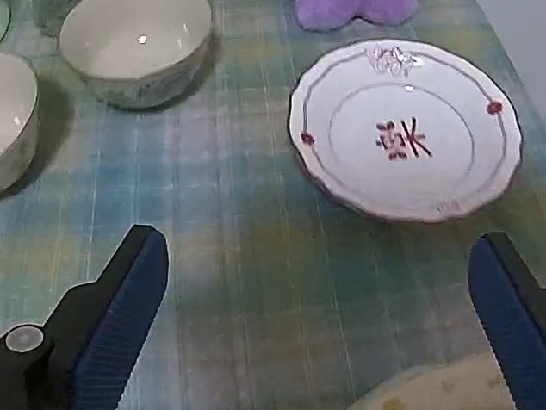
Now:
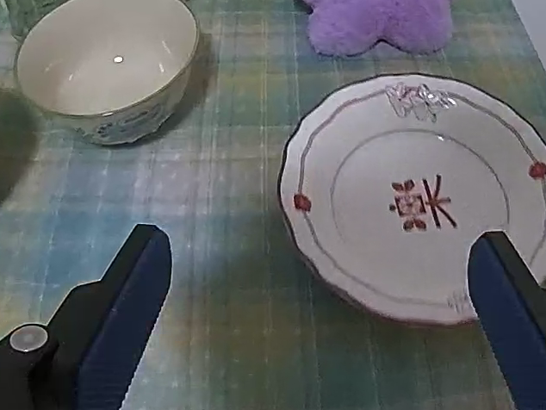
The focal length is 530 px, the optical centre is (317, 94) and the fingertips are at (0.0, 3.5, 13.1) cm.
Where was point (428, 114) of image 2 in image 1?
[401, 70]
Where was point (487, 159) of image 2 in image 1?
[452, 103]
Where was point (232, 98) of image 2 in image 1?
[236, 67]
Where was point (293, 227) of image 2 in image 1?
[303, 156]
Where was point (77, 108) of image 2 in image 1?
[118, 73]
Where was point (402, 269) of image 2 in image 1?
[391, 188]
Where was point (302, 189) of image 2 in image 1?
[306, 129]
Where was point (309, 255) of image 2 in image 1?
[317, 175]
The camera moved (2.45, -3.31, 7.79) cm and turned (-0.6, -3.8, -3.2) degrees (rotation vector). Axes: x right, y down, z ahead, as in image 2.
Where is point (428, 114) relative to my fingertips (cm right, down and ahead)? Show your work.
In image 1: (401, 70)
Lens distortion: small
Corrected for the turn = (401, 70) rotated by (0.6, 3.8, 3.2) degrees = (439, 70)
Shift in y = 70 − 114 = -44 px
Pixels from centre = 70 − 94 = -24 px
Depth = (focal length × move down − pixels from centre × move ahead) ÷ shift = (530 × (-3.31) − (-24) × 7.79) ÷ (-44) = (-1754.3 − (-186.96)) ÷ (-44) = -1567.34 ÷ (-44) = 35.6 cm
Right of the camera ≈ 7.6 cm
Down from the camera ≈ 1.3 cm
Offset = (right, down, depth) − fingertips = (7.6, 1.3, 35.6) − (0.0, 3.5, 13.1) = (7.6, -2.2, 22.5) cm
Would the fingertips close on that exact spot? no
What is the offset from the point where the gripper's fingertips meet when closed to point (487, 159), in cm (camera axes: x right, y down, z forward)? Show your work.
In image 1: (452, 103)
Lens distortion: small
Corrected for the turn = (452, 103) rotated by (0.6, 3.8, 3.2) degrees = (490, 106)
Shift in y = 106 − 159 = -53 px
Pixels from centre = 106 − 94 = 12 px
Depth = (focal length × move down − pixels from centre × move ahead) ÷ shift = (530 × (-3.31) − 12 × 7.79) ÷ (-53) = (-1754.3 − 93.48) ÷ (-53) = -1847.78 ÷ (-53) = 34.9 cm
Right of the camera ≈ 11.7 cm
Down from the camera ≈ 4.5 cm
Offset = (right, down, depth) − fingertips = (11.7, 4.5, 34.9) − (0.0, 3.5, 13.1) = (11.7, 1.0, 21.8) cm
Would the fingertips close on that exact spot? no
